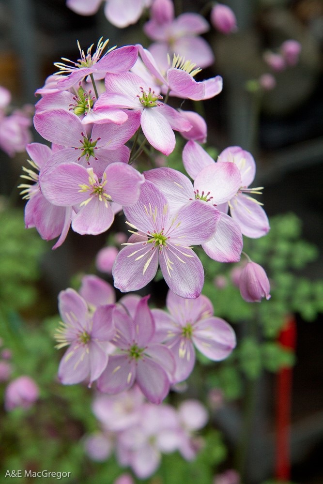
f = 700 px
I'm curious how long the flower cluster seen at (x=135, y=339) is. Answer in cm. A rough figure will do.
5
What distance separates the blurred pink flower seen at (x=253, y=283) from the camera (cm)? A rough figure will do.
19
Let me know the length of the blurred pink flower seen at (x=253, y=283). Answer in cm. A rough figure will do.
1
